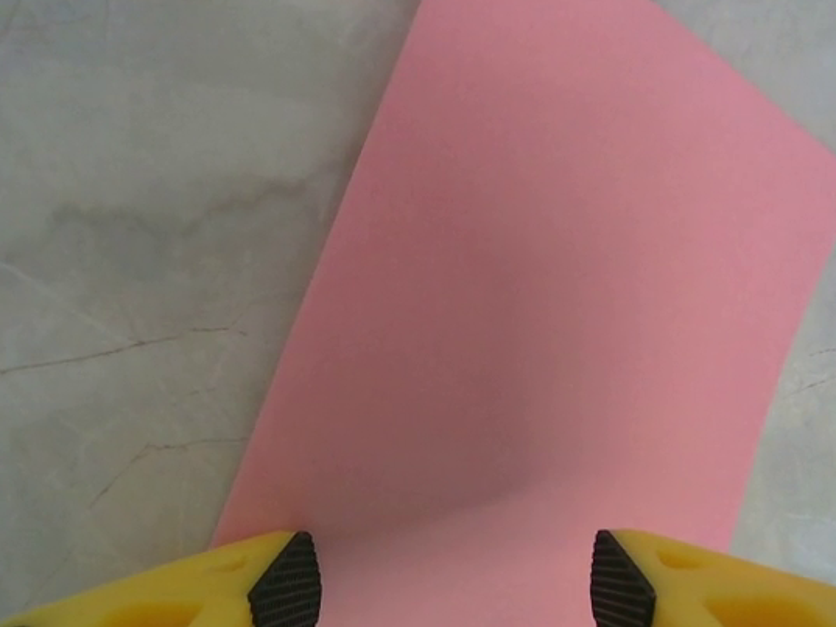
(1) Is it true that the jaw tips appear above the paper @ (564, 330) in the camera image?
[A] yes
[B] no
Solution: [B] no
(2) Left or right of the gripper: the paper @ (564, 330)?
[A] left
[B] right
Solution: [B] right
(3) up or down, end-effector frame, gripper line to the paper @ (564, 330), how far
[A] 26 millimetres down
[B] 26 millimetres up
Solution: [B] 26 millimetres up
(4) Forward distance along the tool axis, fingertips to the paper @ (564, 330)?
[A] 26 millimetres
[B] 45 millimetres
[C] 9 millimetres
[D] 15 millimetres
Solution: [A] 26 millimetres
